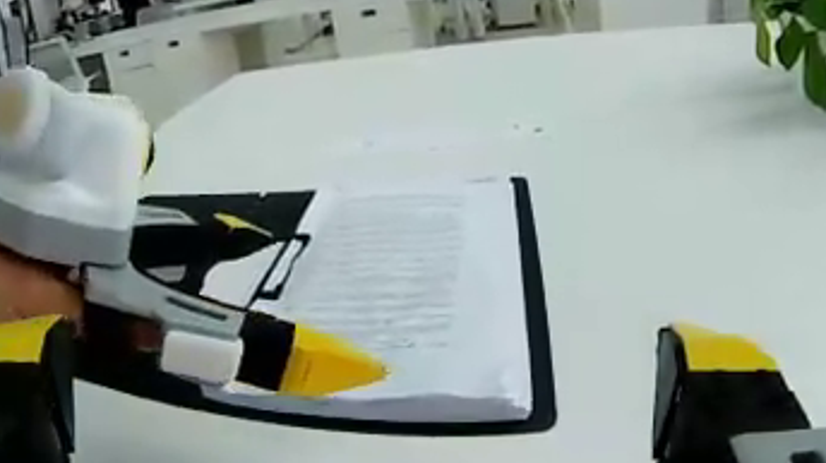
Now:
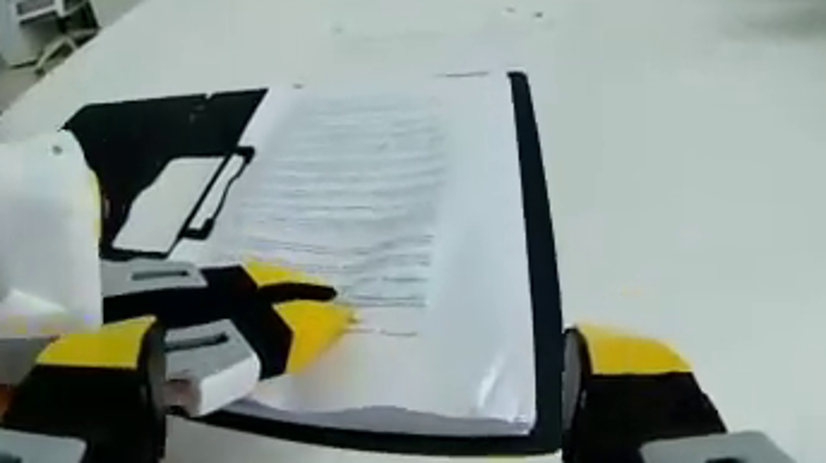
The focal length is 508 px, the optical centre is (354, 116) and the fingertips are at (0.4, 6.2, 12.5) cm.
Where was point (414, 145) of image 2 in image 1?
[437, 232]
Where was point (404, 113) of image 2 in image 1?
[428, 207]
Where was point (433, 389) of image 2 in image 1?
[457, 387]
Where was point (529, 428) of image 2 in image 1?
[528, 413]
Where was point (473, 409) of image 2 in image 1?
[491, 392]
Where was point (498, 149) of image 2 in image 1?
[503, 235]
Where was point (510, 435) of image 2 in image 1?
[512, 419]
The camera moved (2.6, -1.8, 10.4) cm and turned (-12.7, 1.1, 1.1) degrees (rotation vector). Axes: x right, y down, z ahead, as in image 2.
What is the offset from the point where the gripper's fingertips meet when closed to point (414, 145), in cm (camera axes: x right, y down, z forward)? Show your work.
Match in image 1: (437, 232)
Lens distortion: too large to triangulate
Depth: about 34.4 cm
Right of the camera = (x - centre x) * depth / focal length = (414 - 354) * 34.4 / 508 = 4.1 cm
Down from the camera = (y - centre y) * depth / focal length = (145 - 116) * 34.4 / 508 = 2.0 cm
From the fingertips = (right, down, depth) - fingertips = (4.1, 2.0, 34.4) - (0.4, 6.2, 12.5) = (3.7, -4.2, 21.9) cm
Would the fingertips close on that exact spot? no
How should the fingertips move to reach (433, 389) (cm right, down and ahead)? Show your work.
Match in image 1: (457, 387)
Lens distortion: too large to triangulate
Depth: about 18.7 cm
Right of the camera: about 3.3 cm
Down from the camera: about 11.3 cm
From the fingertips = (right, down, depth) - fingertips = (3.3, 11.3, 18.7) - (0.4, 6.2, 12.5) = (2.9, 5.1, 6.2) cm
Would the fingertips close on that exact spot? no
